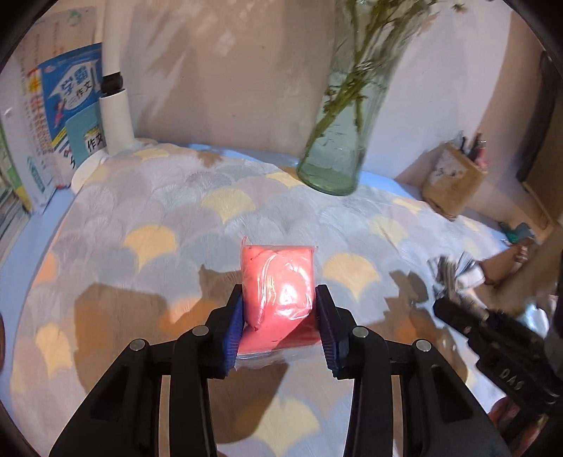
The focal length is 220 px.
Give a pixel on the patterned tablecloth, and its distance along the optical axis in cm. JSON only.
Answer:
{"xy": [158, 246], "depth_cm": 17.7}

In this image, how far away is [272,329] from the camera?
0.314 ft

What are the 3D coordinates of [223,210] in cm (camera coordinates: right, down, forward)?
(-5.8, -2.6, 22.1)

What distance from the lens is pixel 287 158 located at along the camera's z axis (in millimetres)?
329

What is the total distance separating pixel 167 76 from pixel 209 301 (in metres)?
0.33

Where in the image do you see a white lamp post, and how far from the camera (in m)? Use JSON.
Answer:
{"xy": [114, 105], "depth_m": 0.196}

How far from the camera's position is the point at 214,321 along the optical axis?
81 mm

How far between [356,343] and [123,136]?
0.37m

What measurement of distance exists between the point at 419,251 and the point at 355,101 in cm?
20.3

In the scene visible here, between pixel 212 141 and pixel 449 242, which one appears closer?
pixel 449 242

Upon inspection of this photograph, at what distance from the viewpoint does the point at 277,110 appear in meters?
0.29

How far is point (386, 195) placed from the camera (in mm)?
306

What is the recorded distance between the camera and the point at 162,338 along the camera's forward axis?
128 mm

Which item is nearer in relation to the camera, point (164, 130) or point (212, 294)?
point (212, 294)

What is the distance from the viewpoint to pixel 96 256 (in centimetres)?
15.3

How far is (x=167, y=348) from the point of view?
0.220 feet

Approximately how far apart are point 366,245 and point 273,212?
0.355ft

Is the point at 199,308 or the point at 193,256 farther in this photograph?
the point at 193,256

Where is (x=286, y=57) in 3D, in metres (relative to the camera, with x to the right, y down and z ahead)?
(0.011, -0.244, 0.222)
